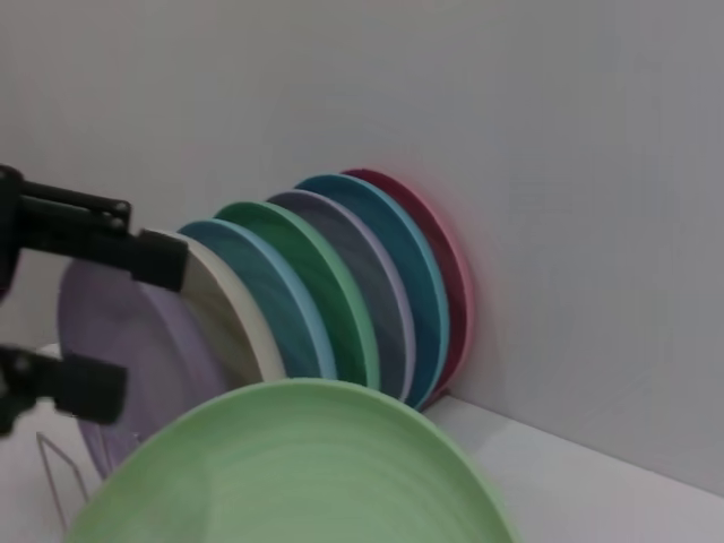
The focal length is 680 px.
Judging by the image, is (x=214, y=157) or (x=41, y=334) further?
(x=41, y=334)

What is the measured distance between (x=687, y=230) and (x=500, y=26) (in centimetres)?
16.0

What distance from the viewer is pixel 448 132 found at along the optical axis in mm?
457

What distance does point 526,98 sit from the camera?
41.4cm

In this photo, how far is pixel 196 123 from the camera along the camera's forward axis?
62.0 centimetres

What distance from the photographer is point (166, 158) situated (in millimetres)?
672

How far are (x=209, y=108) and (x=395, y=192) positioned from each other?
0.671ft

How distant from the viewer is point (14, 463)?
0.582m

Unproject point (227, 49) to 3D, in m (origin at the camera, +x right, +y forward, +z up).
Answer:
(-0.116, 0.562, 0.183)

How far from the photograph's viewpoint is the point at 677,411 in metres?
0.438

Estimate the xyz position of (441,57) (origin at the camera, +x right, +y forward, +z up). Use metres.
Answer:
(0.046, 0.438, 0.138)

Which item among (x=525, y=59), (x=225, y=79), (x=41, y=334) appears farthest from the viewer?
(x=41, y=334)

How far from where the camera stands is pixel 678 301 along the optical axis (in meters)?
0.414

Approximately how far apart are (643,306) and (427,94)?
0.193 meters

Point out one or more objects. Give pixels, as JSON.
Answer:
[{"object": "lilac plate", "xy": [126, 338]}]

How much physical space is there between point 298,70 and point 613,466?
36.4cm

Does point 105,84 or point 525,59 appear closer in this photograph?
point 525,59

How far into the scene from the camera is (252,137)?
1.900ft
